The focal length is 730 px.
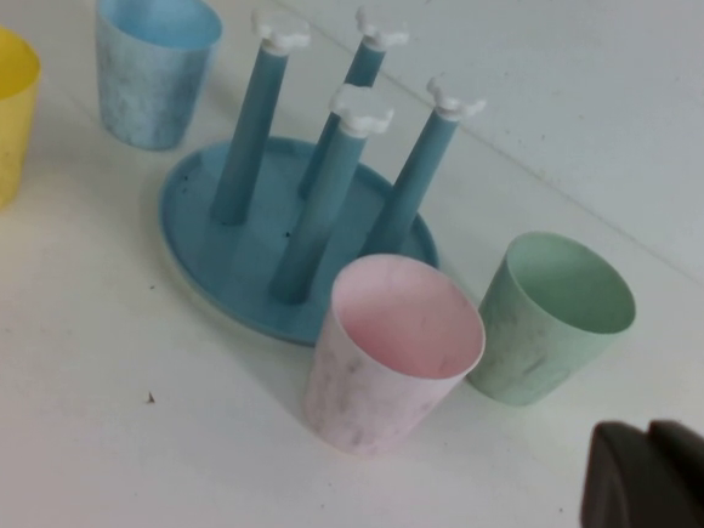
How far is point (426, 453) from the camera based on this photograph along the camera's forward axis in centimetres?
40.3

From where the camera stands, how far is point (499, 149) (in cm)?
66.9

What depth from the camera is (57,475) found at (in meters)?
0.327

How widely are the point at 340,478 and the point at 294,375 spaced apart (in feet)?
0.211

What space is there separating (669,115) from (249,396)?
40.7cm

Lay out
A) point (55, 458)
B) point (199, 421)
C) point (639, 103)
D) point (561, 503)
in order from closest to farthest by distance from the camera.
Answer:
1. point (55, 458)
2. point (199, 421)
3. point (561, 503)
4. point (639, 103)

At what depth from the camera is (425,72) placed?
671 mm

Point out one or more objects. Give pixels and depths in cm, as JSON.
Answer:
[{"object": "pale mint-green tapered plastic cup", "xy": [552, 318], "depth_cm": 38.0}]

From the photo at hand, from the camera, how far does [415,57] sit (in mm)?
668

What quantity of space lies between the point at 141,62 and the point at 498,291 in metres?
0.247

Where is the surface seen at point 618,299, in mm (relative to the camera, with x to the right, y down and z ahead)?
(152, 20, 424)

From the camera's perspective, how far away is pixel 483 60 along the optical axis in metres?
0.639

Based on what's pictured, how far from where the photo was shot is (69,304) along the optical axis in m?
0.392

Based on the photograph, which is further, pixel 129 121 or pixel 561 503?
pixel 129 121

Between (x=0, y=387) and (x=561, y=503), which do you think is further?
(x=561, y=503)

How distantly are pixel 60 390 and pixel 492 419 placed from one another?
240 mm

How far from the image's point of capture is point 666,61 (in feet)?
1.865

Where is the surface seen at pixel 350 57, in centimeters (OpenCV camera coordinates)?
(-0.2, -19.1, 68.7)
